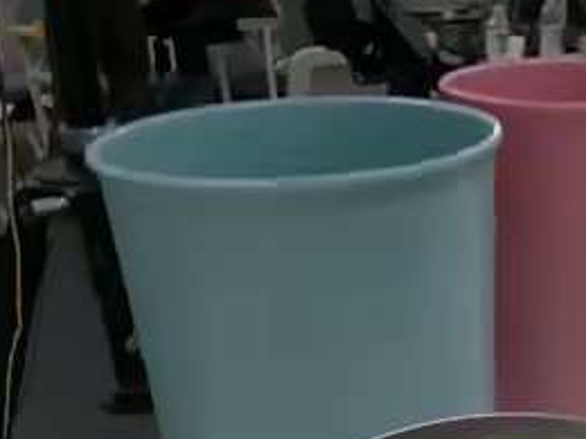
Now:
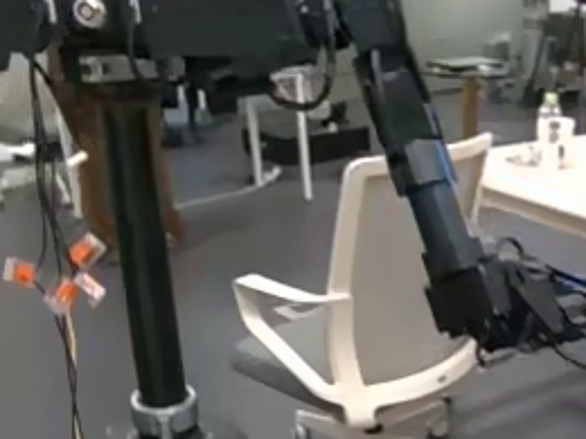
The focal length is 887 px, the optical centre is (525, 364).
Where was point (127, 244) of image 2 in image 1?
out of view
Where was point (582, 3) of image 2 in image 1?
out of view
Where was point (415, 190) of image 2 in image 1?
out of view
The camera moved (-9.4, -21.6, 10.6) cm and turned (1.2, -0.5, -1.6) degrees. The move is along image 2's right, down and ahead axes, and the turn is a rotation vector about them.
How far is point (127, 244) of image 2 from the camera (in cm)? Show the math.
Same point in image 1: out of view, so can't triangulate
Estimated depth ≈ 56.1 cm
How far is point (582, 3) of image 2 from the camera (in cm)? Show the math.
Same point in image 1: out of view, so can't triangulate
Estimated depth ≈ 635.9 cm
